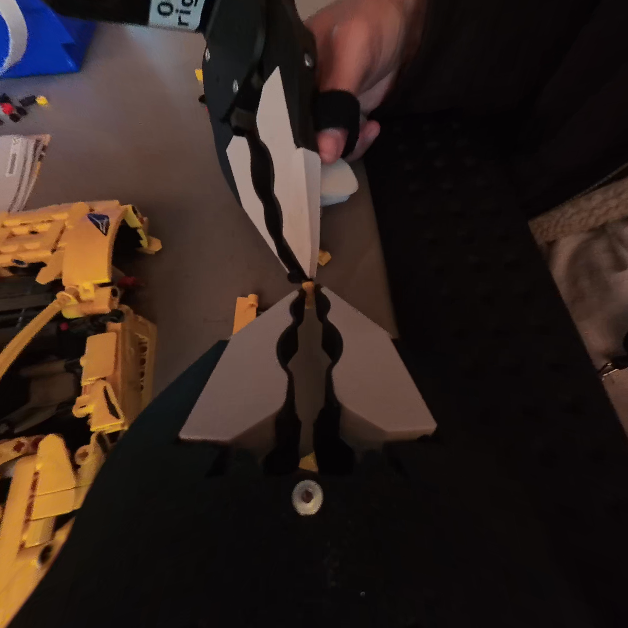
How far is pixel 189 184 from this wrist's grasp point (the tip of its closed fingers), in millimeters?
163

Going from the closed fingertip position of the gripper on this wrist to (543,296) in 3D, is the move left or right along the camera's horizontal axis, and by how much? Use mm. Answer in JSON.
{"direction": "right", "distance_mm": 138}

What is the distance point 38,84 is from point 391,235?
415mm

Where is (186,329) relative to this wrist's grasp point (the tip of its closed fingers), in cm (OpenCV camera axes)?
(-8.6, 2.5, 2.6)

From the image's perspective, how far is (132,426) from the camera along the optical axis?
0.216ft

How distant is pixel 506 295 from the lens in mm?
160

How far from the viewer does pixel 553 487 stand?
0.406ft

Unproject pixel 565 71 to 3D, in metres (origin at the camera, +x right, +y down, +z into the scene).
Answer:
(0.154, -0.149, 0.161)

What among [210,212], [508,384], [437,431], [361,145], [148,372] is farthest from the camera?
[210,212]

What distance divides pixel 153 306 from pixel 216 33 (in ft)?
0.56

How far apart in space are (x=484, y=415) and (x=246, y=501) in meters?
0.14

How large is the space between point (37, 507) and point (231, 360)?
10.1 cm

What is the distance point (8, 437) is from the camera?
115mm

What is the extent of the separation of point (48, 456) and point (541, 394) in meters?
0.23

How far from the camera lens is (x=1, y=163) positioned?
23.9 cm

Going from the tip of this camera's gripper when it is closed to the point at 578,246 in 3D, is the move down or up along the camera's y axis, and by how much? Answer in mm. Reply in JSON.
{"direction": "up", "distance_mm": 34}

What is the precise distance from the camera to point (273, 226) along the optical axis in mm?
159

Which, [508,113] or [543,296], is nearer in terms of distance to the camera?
[543,296]

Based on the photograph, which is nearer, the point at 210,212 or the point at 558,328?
the point at 558,328

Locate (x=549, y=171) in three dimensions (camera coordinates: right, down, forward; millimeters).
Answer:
(158, -96, 177)

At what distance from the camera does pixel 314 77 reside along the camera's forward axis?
0.12 metres

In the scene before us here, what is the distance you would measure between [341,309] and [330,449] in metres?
0.09

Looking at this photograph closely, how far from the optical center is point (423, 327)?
0.522 feet

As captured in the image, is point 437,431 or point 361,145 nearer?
point 437,431

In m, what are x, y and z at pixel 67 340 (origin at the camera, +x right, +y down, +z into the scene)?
(-0.130, 0.014, 0.139)

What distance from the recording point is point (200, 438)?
2.51 inches

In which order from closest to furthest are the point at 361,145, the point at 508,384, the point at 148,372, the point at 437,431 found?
1. the point at 437,431
2. the point at 508,384
3. the point at 148,372
4. the point at 361,145
